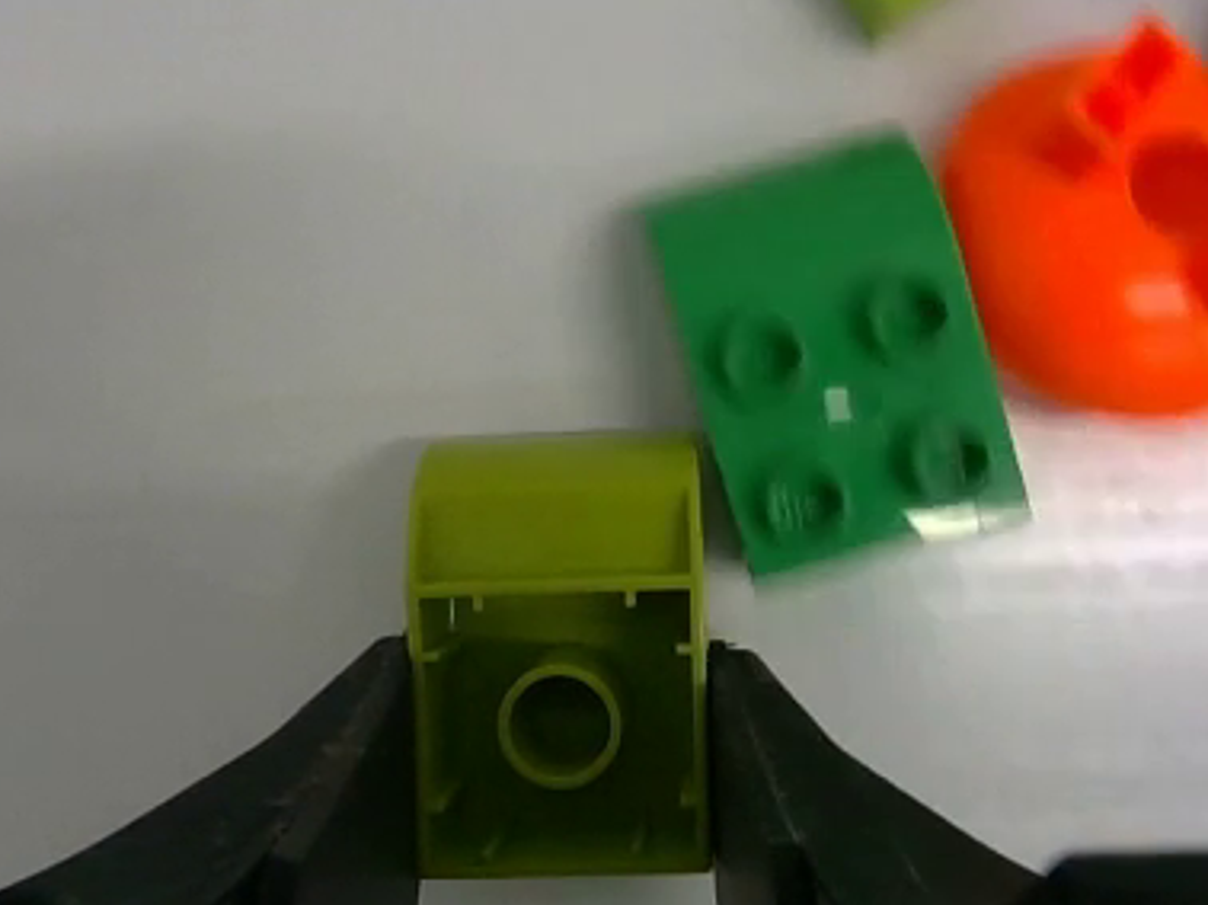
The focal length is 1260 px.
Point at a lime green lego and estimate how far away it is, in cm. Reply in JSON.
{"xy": [554, 545], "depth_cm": 13.5}
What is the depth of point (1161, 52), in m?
0.13
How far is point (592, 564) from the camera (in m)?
0.13
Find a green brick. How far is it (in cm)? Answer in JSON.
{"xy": [851, 410], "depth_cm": 13.5}
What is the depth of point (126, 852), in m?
0.09
